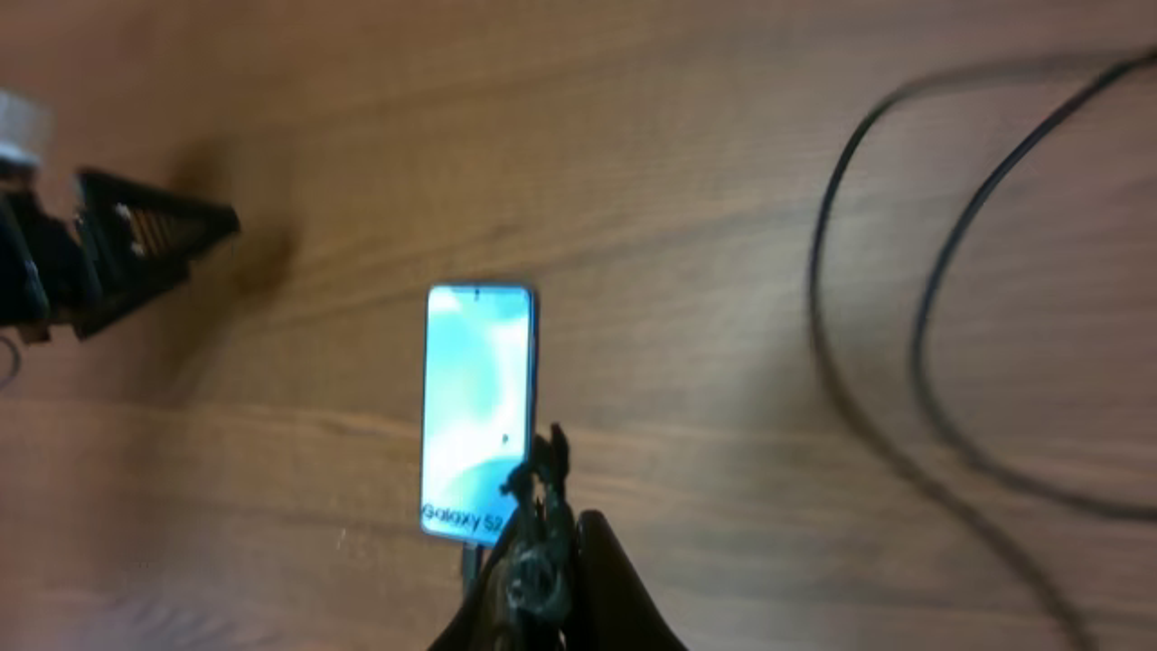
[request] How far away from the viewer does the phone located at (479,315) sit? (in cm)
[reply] Around 36.0 cm.
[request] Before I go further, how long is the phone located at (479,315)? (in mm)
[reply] It comes to about 158 mm.
